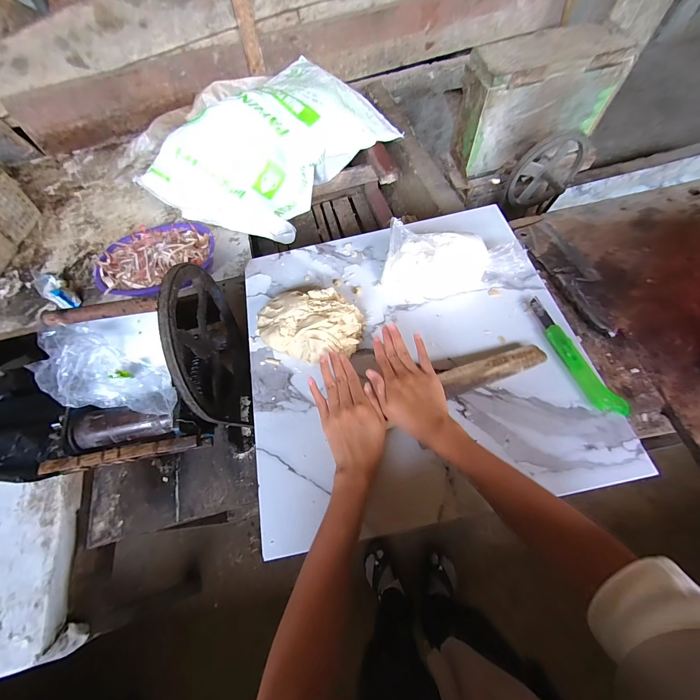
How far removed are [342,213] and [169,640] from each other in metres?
1.524

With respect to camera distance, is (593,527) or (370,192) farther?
(370,192)

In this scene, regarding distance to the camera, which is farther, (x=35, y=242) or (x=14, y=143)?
(x=14, y=143)

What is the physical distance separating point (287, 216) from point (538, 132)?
69.6 cm

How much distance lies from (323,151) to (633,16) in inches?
52.26

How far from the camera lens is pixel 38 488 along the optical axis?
2.210ft

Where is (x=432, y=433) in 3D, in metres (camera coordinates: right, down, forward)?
(0.096, 0.098, 0.371)

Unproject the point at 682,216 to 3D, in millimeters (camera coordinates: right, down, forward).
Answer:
(593, -239, 575)

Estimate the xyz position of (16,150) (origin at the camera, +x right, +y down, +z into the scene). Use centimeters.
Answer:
(-121.3, -72.6, 115.0)

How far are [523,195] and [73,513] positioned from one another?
133.5 cm

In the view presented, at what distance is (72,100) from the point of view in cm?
109.6

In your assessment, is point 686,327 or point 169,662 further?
point 169,662

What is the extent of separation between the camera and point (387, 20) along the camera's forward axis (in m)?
1.184

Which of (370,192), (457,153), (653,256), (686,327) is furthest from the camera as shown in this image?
(370,192)

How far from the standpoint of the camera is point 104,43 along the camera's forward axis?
3.296 feet

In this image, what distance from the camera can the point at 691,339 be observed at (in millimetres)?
464

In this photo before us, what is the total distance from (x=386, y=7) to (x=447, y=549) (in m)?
1.894

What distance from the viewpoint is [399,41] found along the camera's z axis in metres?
1.248

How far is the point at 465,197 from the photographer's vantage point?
36.15 inches

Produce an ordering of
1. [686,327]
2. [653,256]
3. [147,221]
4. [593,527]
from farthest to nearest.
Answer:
1. [147,221]
2. [653,256]
3. [686,327]
4. [593,527]

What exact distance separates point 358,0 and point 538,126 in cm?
83.2

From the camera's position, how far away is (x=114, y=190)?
106.2 centimetres

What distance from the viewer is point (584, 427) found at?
0.421m
